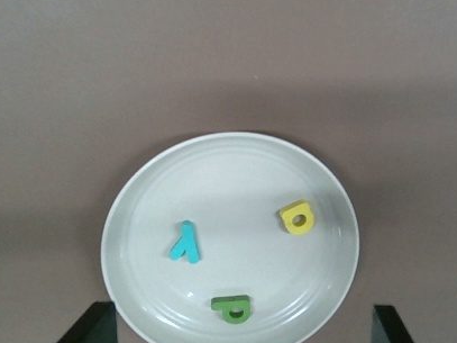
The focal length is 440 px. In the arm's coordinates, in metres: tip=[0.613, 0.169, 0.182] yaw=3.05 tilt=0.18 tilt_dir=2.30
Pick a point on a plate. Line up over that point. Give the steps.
Plate: at (250, 178)
Spot straight below the gripper: (229, 178)
Gap right in the picture ~ 0.017 m
Gap up in the picture ~ -0.001 m
Picture right, in the arm's axes = (cos(yaw), sin(yaw)) = (cos(3.05), sin(3.05)) = (-0.996, 0.091)
Picture up, in the arm's axes = (-sin(yaw), cos(yaw)) = (-0.091, -0.996)
Move = gap right * picture right + gap up * picture up = 0.017 * (-0.996, 0.091) + (-0.001) * (-0.091, -0.996) = (-0.017, 0.003) m
Goal = tip + move = (0.613, 0.169) + (-0.017, 0.003) = (0.596, 0.172) m
Length of the move = sqrt((-0.017)**2 + 0.003**2) = 0.017 m
Already lined up (within 0.02 m)? 0.017 < 0.02, so yes
